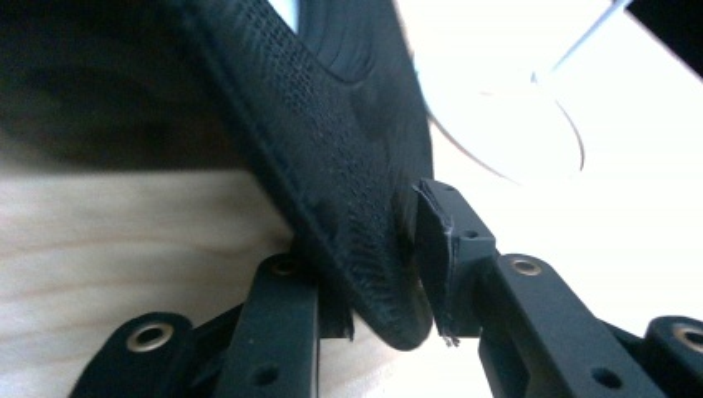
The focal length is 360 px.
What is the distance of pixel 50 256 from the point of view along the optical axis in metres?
0.10

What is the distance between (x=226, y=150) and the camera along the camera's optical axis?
144mm

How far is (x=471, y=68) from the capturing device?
251 millimetres

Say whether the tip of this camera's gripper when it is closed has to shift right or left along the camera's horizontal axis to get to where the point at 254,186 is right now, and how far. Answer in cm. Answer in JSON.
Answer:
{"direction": "left", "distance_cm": 4.7}

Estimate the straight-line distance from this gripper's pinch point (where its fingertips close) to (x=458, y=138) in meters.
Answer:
0.11

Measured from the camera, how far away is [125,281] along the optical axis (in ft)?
0.35

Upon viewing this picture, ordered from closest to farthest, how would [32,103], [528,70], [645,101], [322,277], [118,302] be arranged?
[322,277], [118,302], [32,103], [528,70], [645,101]

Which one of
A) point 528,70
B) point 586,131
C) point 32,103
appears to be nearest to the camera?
point 32,103

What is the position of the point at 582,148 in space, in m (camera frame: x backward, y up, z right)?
(-0.243, 0.035, 0.157)

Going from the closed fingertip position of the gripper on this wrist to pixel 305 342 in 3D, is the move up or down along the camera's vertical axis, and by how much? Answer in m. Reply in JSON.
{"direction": "down", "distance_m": 0.021}

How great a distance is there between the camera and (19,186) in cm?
10.9

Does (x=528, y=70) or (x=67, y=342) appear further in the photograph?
(x=528, y=70)

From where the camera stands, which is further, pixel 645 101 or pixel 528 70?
pixel 645 101

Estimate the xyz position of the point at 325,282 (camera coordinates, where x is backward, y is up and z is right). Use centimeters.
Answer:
(-7.6, -1.7, -0.5)

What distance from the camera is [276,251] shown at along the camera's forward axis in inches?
5.02

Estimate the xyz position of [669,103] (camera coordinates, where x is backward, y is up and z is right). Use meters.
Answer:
(-0.361, 0.097, 0.320)

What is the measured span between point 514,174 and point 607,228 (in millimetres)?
64

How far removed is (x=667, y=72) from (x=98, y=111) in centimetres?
56.0

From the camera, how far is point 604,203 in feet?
0.71

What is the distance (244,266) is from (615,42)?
1.623ft

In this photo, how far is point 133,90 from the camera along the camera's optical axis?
143 mm

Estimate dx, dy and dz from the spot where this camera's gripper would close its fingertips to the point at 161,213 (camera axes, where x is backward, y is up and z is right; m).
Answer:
(-0.009, -0.003, -0.074)

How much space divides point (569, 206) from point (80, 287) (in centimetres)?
22.5

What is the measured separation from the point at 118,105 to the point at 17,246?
0.201 feet

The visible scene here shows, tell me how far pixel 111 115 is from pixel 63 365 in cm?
8.7

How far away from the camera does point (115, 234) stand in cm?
11.2

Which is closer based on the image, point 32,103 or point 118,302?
point 118,302
